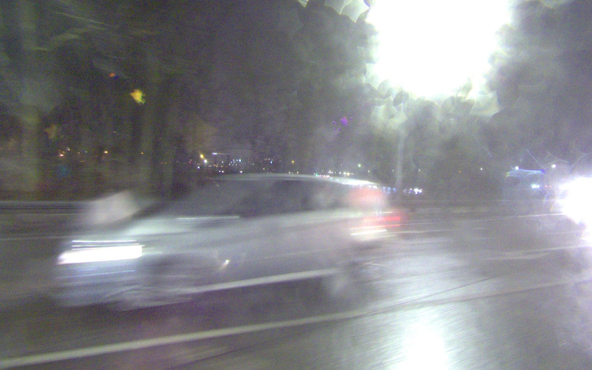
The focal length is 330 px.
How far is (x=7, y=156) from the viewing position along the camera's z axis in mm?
11508

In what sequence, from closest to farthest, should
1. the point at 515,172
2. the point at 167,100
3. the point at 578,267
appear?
the point at 578,267, the point at 167,100, the point at 515,172

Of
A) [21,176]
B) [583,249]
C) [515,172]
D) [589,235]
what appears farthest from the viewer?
[515,172]

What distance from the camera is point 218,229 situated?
4.08m

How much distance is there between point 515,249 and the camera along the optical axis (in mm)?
7678

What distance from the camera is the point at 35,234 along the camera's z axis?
826 centimetres

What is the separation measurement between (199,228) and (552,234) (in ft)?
36.9

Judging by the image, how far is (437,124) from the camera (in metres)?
22.3

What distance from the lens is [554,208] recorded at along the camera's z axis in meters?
19.1

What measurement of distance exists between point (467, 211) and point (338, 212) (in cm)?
1317

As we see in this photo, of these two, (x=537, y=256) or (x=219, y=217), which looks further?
(x=537, y=256)

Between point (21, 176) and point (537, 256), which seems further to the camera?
point (21, 176)

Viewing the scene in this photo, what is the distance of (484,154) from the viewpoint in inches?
996

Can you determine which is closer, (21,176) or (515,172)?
(21,176)

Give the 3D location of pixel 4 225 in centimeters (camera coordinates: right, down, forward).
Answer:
(-727, 97, 831)

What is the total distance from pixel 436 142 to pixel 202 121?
15841 mm

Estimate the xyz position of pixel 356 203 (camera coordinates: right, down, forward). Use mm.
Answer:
(899, 264, 4951)

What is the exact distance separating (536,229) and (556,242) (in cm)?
300

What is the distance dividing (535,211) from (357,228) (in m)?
17.5

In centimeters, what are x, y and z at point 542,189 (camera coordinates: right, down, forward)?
(1885, 35, 2526)

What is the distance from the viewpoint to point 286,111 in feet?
68.6

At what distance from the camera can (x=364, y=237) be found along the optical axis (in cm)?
488

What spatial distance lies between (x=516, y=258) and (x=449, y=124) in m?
15.5
